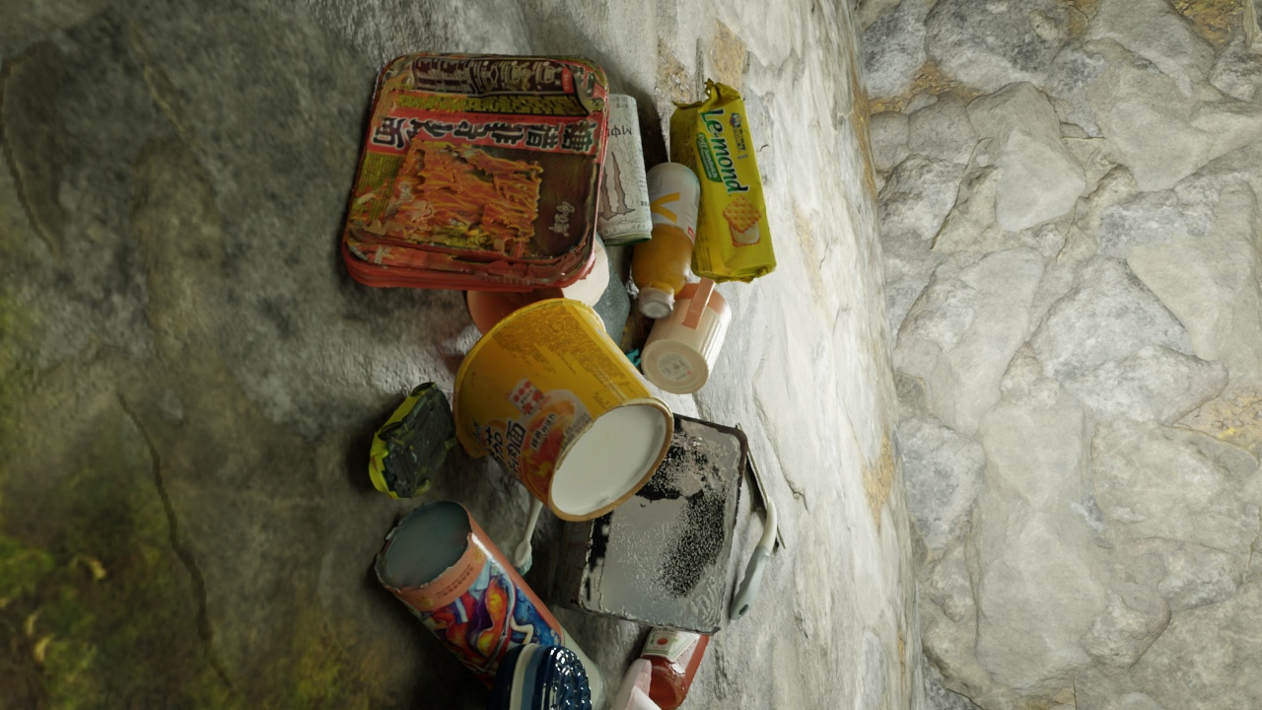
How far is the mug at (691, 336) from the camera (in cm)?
100.3
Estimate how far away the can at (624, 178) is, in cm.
92.1
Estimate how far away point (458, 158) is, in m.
0.582
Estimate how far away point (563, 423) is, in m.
0.597
